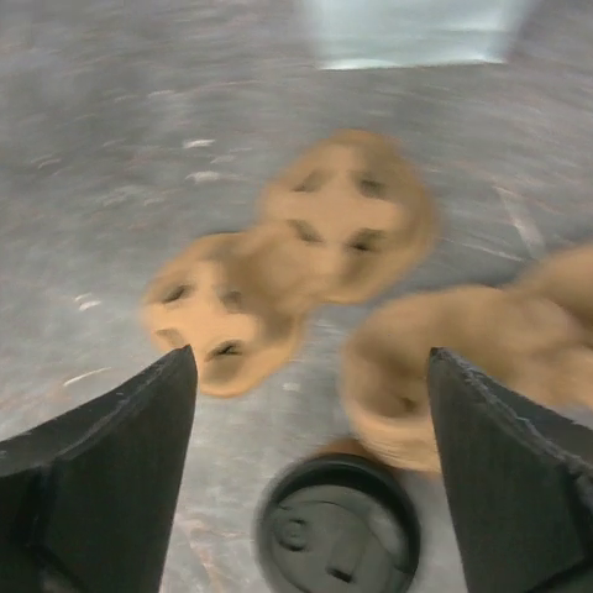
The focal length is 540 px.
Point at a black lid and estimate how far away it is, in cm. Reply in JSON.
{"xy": [339, 525], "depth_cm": 26.3}
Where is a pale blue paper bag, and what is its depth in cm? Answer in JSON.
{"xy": [371, 33], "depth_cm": 30.6}
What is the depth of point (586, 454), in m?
0.08
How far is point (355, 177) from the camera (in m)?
0.32
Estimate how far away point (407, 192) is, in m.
0.34
